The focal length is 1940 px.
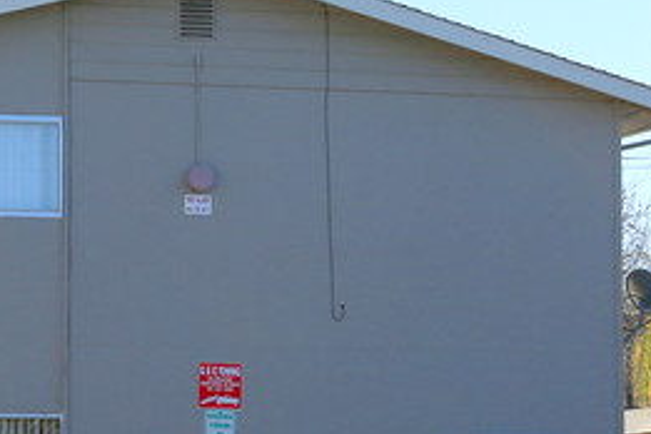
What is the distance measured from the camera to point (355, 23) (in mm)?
19602

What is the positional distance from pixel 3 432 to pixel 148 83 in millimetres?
3658

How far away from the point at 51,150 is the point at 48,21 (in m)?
1.25

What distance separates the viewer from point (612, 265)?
20.0m

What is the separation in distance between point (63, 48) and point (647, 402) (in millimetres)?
15368

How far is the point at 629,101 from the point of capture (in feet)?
65.4

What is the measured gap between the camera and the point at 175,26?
1907 centimetres

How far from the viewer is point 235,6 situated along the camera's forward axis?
758 inches

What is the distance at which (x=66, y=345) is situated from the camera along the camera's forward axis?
18.3 meters

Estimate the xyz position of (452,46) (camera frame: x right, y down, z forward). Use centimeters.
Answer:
(126, -170, 1975)

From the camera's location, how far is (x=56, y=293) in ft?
60.3

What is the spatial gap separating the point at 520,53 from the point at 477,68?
0.49 meters

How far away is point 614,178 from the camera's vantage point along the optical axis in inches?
793

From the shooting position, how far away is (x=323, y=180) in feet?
63.3

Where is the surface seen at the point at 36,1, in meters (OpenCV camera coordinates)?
(-2.73, -2.04, 18.38)

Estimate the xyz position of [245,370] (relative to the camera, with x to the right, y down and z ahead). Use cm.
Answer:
(-77, 149, 1884)

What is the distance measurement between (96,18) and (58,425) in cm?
394
